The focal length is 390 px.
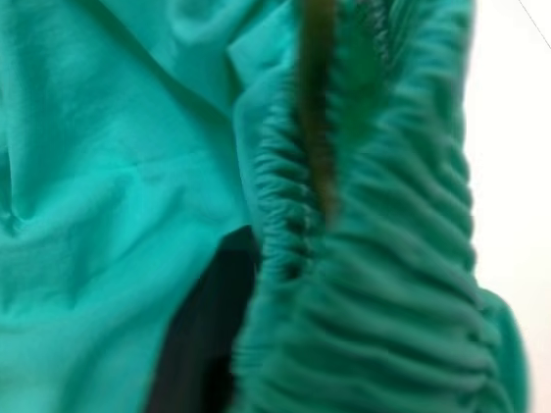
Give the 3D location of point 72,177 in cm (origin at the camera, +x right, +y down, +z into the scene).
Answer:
(-5.2, -0.8, 9.6)

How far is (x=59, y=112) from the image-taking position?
0.311ft

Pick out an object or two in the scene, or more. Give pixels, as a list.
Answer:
- gathered cloth (380, 287)

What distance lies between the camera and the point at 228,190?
0.323 feet

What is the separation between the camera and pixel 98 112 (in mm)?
98

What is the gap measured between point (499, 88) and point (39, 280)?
0.214 metres

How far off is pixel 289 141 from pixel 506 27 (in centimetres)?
20.6

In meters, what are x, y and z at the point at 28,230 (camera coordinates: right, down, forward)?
(-0.059, 0.006, 0.089)

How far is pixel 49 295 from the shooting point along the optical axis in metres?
0.086

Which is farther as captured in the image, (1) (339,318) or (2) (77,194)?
(2) (77,194)

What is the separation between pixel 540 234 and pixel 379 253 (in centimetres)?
15.0

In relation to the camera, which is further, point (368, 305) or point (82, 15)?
point (82, 15)

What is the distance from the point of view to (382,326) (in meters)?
0.062

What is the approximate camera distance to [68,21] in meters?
0.092

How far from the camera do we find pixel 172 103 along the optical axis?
0.101 metres

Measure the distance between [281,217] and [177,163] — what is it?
0.043 m

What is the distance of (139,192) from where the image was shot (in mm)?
98
